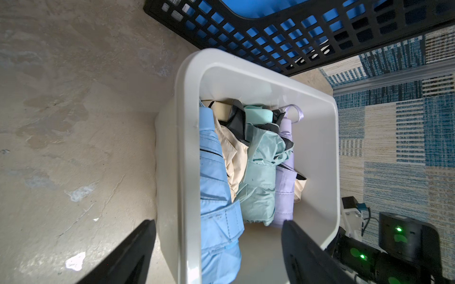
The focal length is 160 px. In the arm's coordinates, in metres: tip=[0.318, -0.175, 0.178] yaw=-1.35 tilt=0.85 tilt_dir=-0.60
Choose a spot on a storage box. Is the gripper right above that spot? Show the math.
Storage box: at (189, 147)
Where the gripper would land: (145, 184)
Gap right in the picture: about -0.013 m (measured parallel to the ground, though from here the point appears right of the landing spot)
Gap up in the picture: about 0.045 m
Picture right, in the arm's axes = (cos(yaw), sin(yaw)) = (cos(-1.35), sin(-1.35)) = (0.219, -0.976)
Picture up, in the arm's axes = (-sin(yaw), cos(yaw)) = (0.976, 0.219)
Move = gap right * picture right + gap up * picture up = -0.013 * (0.219, -0.976) + 0.045 * (0.976, 0.219) = (0.041, 0.023) m
Target = tip + move = (0.318, -0.175) + (0.041, 0.023) = (0.359, -0.152) m
Distance to move = sqrt(0.041^2 + 0.023^2) = 0.047 m
Lined up (within 0.02 m)? 0.047 >= 0.02, so no
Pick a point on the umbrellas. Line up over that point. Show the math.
Umbrellas: at (261, 181)
Where the gripper would land: (145, 184)
Gap right in the picture: about 0.125 m
Gap up in the picture: about 0.002 m
Picture right, in the arm's axes = (cos(yaw), sin(yaw)) = (cos(-1.35), sin(-1.35)) = (0.219, -0.976)
Picture up, in the arm's axes = (-sin(yaw), cos(yaw)) = (0.976, 0.219)
Move = gap right * picture right + gap up * picture up = 0.125 * (0.219, -0.976) + 0.002 * (0.976, 0.219) = (0.029, -0.122) m
Target = tip + move = (0.318, -0.175) + (0.029, -0.122) = (0.347, -0.297) m
Distance to move = sqrt(0.029^2 + (-0.122)^2) = 0.125 m
Lined up before moving (within 0.02 m)? 0.125 >= 0.02, so no
